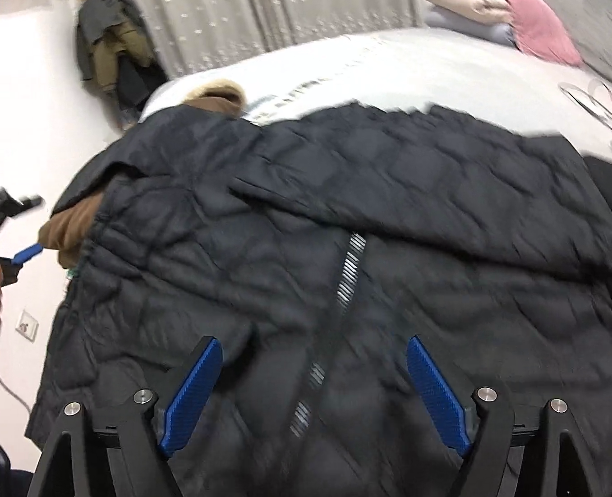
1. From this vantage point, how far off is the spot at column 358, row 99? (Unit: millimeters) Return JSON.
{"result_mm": 507}
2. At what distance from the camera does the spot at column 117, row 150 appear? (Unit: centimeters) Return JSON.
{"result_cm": 30.6}
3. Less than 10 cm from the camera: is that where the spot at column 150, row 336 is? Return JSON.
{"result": false}
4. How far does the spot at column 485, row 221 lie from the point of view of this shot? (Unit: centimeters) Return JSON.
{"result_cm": 20.6}
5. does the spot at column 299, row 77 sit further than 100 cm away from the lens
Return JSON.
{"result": false}
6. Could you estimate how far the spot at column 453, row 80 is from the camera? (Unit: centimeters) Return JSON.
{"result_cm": 53.3}
